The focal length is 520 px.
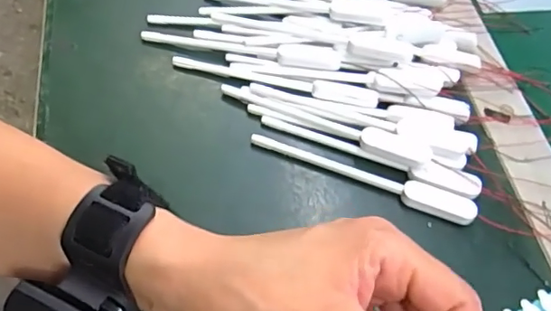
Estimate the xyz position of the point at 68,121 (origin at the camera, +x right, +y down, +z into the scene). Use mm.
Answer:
(-140, -23, 352)

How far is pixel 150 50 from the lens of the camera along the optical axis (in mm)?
378

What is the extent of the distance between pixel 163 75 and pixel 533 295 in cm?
27.4

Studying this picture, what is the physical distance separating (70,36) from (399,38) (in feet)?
0.781

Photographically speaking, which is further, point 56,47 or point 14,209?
point 56,47

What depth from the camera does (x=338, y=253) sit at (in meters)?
0.204

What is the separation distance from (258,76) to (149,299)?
0.188 m

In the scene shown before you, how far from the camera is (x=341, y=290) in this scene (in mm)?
199

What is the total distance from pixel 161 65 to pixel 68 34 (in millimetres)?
74

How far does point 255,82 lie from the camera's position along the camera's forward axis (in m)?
0.362

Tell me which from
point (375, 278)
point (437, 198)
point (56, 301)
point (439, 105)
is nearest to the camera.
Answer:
point (375, 278)

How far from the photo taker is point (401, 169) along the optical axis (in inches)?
13.05

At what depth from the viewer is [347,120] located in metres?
0.347

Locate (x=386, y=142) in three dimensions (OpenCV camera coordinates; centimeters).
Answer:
(7.0, -0.8, 32.9)

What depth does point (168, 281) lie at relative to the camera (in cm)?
20.8

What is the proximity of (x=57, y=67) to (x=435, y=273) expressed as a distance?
293mm

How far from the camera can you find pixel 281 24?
38.2cm

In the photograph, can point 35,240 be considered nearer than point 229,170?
Yes

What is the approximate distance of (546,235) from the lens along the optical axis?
32.1 centimetres

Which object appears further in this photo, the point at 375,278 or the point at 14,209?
the point at 14,209

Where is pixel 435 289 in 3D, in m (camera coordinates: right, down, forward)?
(0.063, 0.053, 0.206)

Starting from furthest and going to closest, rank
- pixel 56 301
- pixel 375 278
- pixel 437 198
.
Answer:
pixel 437 198 > pixel 56 301 > pixel 375 278

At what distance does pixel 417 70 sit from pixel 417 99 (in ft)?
0.090
